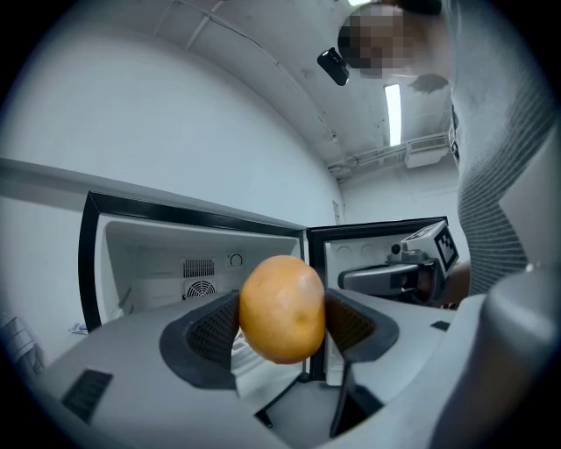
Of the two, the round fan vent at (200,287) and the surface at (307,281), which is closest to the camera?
The surface at (307,281).
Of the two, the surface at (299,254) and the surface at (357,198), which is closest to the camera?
The surface at (299,254).
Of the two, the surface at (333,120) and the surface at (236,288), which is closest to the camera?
The surface at (236,288).
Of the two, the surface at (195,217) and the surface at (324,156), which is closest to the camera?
The surface at (195,217).
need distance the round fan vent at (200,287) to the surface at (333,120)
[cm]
~307.6 centimeters.
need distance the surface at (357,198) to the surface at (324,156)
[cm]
~153.4 centimeters.
